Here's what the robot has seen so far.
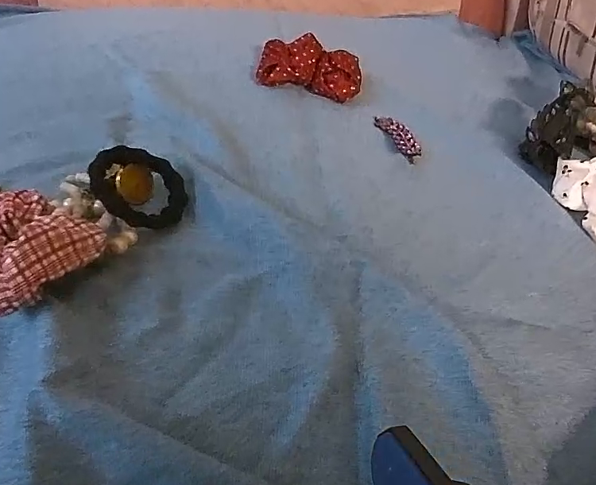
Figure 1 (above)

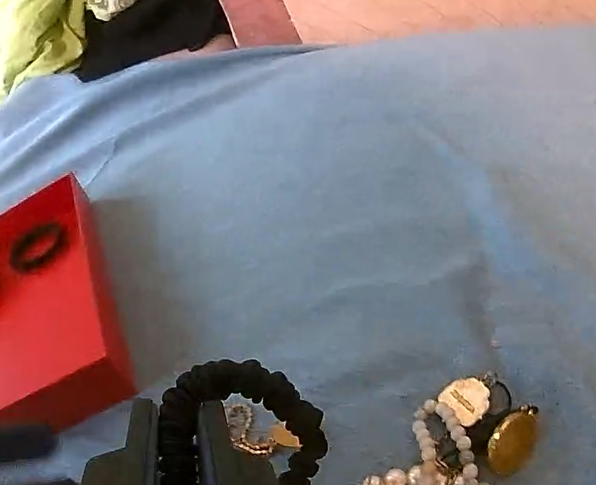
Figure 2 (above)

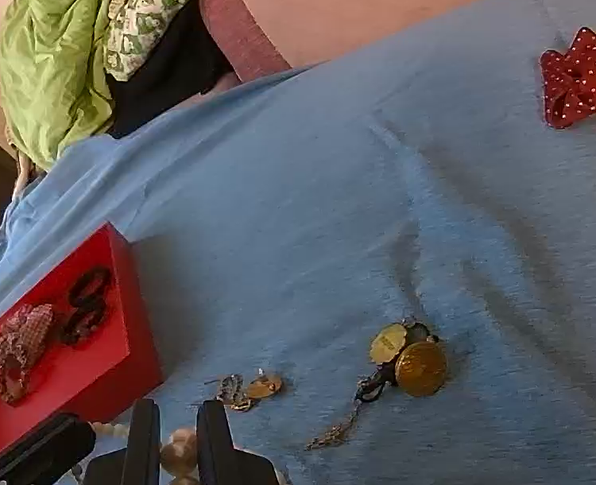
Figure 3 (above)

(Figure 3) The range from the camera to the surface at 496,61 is 36.8 cm.
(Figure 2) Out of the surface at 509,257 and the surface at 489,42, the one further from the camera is the surface at 489,42.
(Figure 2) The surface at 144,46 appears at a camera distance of 63.9 cm.
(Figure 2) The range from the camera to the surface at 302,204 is 32.7 cm.
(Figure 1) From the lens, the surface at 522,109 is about 47.8 cm away.
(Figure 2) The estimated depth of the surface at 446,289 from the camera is 24.1 cm.
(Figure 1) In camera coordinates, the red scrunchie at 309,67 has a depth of 39.2 cm.
